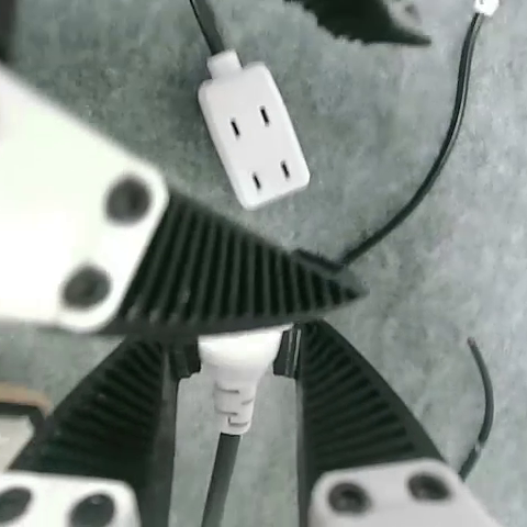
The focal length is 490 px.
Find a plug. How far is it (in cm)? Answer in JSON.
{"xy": [248, 121], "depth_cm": 19.2}
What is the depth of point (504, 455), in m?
0.279
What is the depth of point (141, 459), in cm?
7.9
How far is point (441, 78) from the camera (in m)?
0.220
